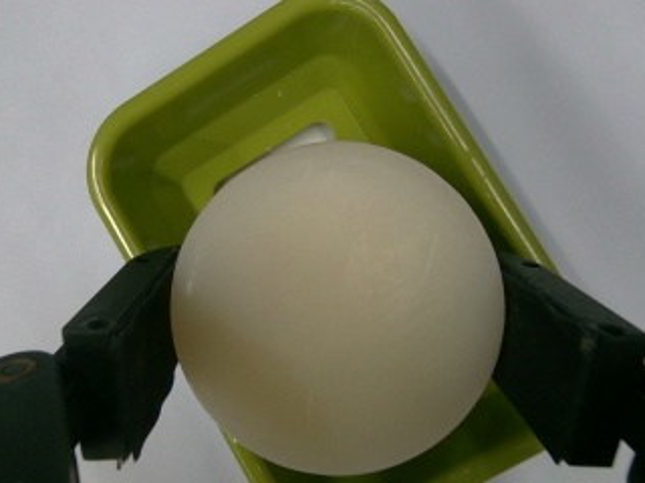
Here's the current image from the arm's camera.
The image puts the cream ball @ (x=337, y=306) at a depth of eight centimetres.
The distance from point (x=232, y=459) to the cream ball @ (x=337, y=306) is ten centimetres.
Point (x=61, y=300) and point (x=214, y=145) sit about eight centimetres from each other.
